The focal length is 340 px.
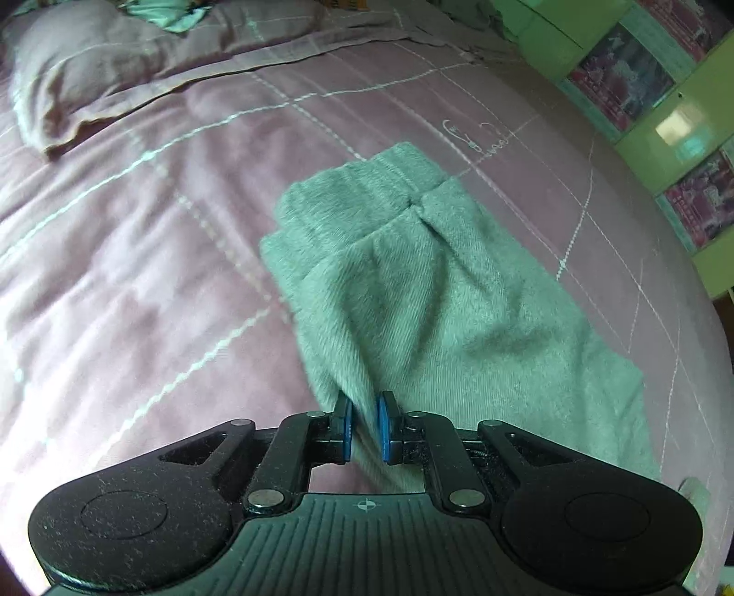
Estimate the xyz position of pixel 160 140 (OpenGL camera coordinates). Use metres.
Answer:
(-0.151, 0.133, -0.198)

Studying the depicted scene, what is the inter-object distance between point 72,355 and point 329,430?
14.0 centimetres

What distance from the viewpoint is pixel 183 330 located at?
15.8 cm

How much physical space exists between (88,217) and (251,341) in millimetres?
136

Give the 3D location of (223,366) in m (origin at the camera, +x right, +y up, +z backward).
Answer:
(-0.069, -0.023, -0.159)

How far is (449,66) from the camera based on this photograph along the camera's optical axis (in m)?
0.45

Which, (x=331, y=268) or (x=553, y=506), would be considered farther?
(x=331, y=268)

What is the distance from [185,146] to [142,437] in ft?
0.65

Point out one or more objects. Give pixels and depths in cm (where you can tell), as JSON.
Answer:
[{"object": "pink quilted bed", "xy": [137, 256], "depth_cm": 16.3}, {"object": "green pants", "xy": [440, 293], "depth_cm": 19.5}, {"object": "rumpled pillow", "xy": [92, 77]}]

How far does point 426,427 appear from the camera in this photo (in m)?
0.10

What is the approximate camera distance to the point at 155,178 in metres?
0.19

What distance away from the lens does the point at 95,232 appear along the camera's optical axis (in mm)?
157

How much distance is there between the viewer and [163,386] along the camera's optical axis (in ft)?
0.47

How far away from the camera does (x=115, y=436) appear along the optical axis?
0.12 metres

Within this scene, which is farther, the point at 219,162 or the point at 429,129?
the point at 429,129

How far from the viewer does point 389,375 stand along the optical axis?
0.541 ft

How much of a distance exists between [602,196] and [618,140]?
1.31 metres

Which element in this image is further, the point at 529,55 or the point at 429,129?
the point at 529,55
